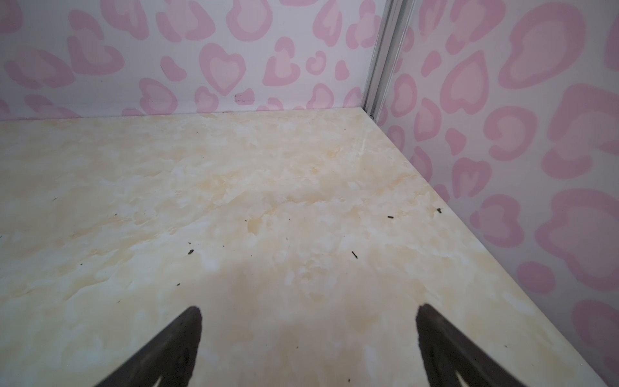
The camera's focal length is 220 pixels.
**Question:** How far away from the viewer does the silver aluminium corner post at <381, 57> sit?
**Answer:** 410 millimeters, roughly.

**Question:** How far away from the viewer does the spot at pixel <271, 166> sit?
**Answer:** 297 millimeters, roughly.

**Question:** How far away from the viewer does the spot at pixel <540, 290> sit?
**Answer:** 245 millimeters, roughly.

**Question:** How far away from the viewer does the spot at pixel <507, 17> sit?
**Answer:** 245 millimeters, roughly.

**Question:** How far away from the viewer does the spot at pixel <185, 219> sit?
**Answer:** 224 millimeters, roughly.

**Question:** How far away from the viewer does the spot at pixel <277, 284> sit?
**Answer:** 189 millimeters, roughly.

